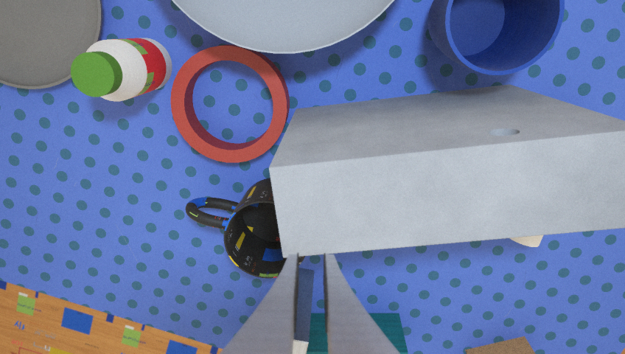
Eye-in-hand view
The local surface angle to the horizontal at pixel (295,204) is 0°.
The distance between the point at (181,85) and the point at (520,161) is 271 millimeters.
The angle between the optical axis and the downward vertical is 18°.
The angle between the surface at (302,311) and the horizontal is 90°.
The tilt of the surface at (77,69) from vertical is 90°.
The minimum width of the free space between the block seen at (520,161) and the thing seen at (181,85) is 6 millimeters.
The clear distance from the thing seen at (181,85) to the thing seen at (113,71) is 11 millimeters.
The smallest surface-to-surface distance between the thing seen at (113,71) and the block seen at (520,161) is 114 millimeters.
